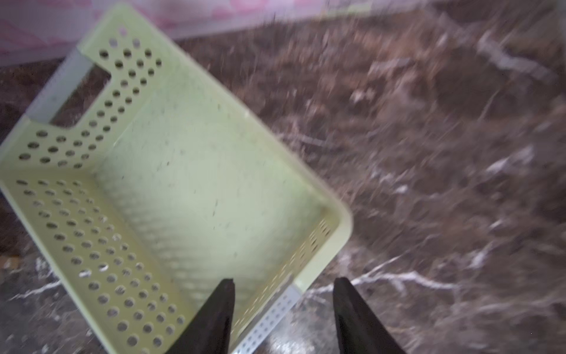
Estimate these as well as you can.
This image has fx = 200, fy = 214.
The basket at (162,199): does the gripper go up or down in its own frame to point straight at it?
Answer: Shift down.
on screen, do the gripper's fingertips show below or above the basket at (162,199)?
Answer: In the 2D image, the gripper's fingertips are below the basket at (162,199).
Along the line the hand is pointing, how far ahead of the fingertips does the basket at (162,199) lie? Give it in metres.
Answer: Estimated 0.15 m.
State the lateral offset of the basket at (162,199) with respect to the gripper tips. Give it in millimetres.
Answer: 155 mm to the left, approximately.
